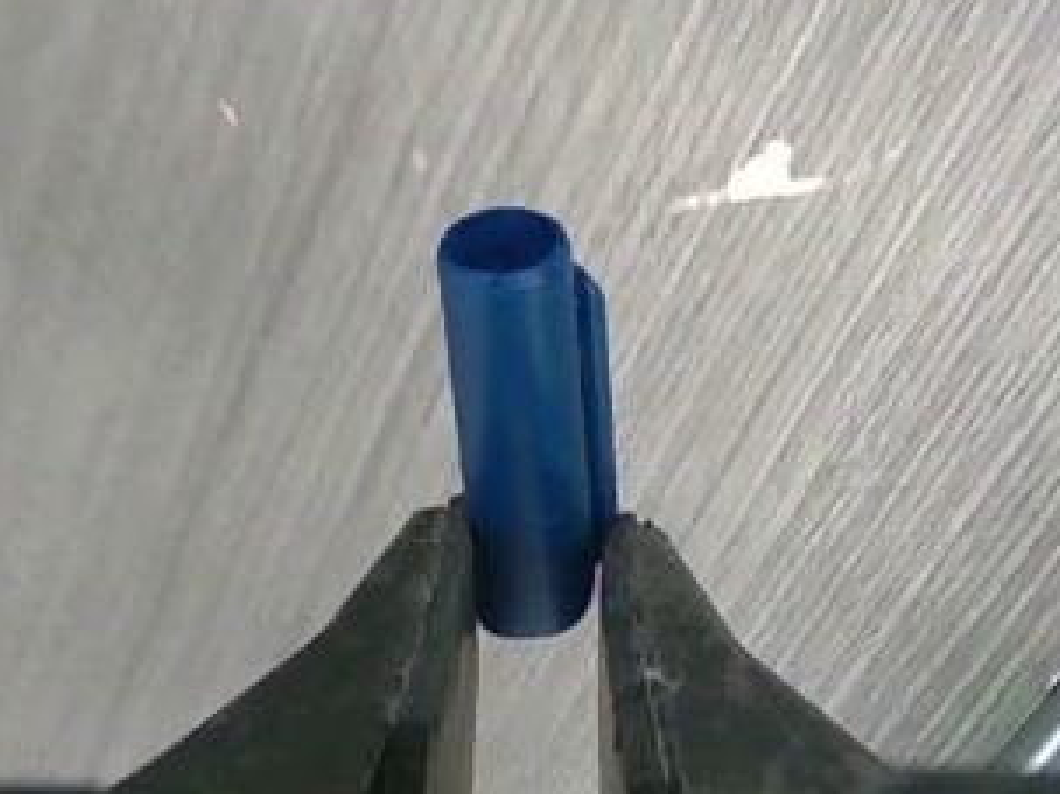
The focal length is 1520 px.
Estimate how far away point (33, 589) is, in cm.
28.1
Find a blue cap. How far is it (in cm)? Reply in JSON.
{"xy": [516, 407], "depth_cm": 12.7}
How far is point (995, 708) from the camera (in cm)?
28.9
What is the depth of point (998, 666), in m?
0.28
